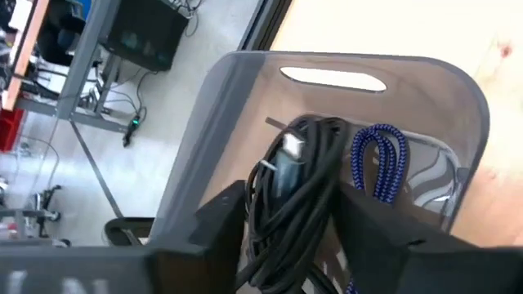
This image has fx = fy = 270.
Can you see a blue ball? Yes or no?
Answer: no
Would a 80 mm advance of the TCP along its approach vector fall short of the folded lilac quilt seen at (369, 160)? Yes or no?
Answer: I don't see any folded lilac quilt in this image.
